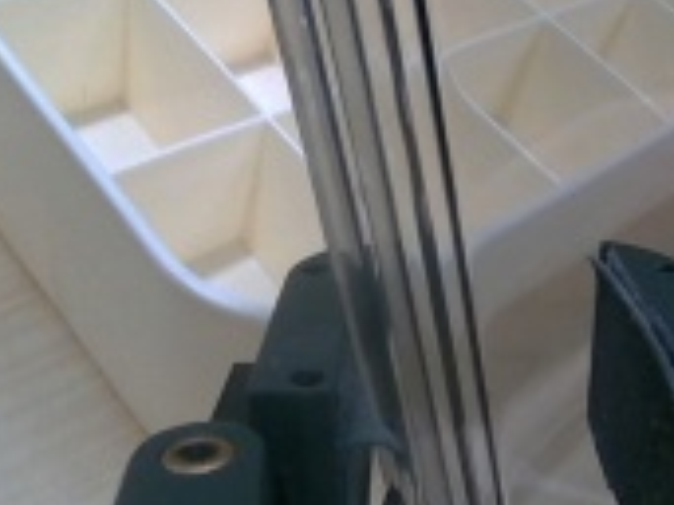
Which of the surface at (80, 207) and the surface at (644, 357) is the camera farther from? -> surface at (80, 207)
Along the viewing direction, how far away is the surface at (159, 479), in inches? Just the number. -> 2.7
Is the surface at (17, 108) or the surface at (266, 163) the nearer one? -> surface at (17, 108)
